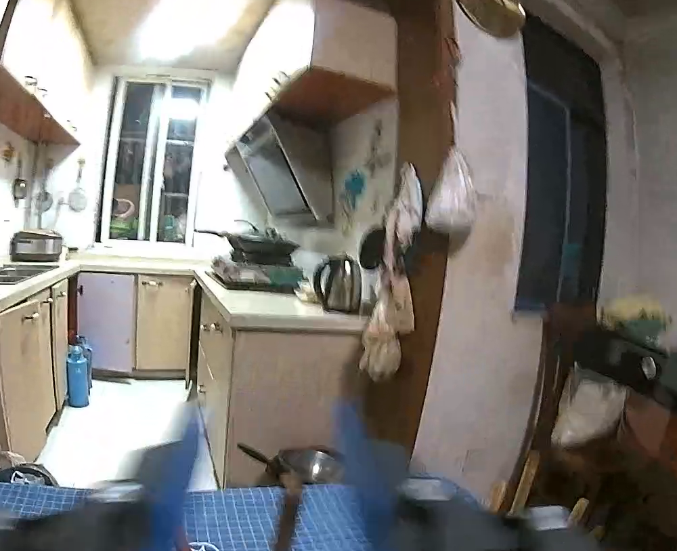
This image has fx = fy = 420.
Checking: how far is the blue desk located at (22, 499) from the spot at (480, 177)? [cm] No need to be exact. 140
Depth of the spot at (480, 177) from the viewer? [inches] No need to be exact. 50
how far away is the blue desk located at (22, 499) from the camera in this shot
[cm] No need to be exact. 33
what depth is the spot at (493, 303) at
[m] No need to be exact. 1.37
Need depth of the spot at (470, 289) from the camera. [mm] 1307
